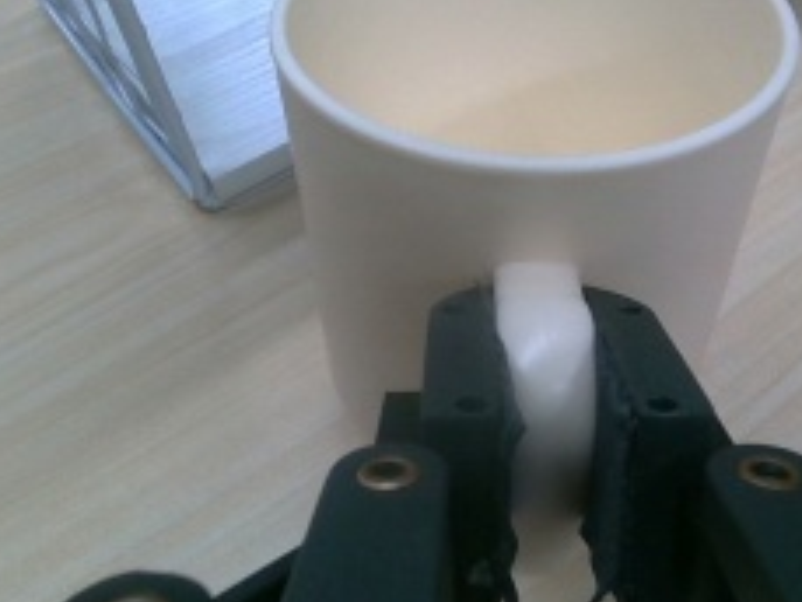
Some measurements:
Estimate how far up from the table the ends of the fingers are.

0.072m.

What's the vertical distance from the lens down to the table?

0.168m.

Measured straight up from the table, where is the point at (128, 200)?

0.000m.

